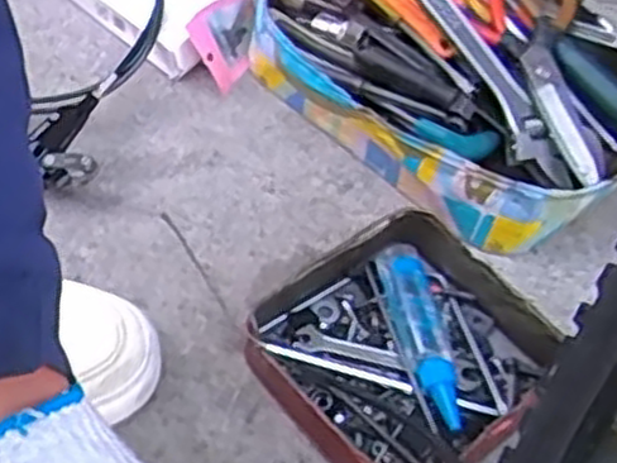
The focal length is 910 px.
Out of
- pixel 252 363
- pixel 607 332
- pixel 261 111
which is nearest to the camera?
pixel 607 332

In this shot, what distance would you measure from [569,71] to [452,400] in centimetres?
28.6

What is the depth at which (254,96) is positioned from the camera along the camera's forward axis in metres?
0.746

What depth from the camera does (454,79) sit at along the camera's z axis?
2.296ft

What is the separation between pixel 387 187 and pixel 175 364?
21.7 cm

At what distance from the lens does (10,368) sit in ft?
0.855

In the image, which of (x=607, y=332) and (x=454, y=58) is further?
(x=454, y=58)

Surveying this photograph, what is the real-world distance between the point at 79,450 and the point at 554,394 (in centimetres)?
29.4

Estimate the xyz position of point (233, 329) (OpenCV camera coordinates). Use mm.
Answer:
(-52, 68, 630)

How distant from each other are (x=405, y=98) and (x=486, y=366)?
21.4cm

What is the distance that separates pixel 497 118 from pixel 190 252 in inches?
9.84

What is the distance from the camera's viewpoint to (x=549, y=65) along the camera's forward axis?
2.314 ft

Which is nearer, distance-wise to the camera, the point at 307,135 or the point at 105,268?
the point at 105,268

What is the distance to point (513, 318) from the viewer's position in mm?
624

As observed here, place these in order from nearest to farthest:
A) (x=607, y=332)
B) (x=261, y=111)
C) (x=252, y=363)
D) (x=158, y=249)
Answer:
(x=607, y=332)
(x=252, y=363)
(x=158, y=249)
(x=261, y=111)

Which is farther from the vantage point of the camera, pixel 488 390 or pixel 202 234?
pixel 202 234

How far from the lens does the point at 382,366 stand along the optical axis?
0.602 meters

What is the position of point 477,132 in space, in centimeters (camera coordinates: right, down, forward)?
(12.6, -7.5, 69.7)

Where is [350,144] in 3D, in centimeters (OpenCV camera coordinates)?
(3.2, -6.8, 71.2)

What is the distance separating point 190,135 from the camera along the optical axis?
2.358 feet

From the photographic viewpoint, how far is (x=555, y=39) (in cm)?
71.8

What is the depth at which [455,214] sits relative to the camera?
67.0 centimetres

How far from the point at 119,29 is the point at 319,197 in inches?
9.13
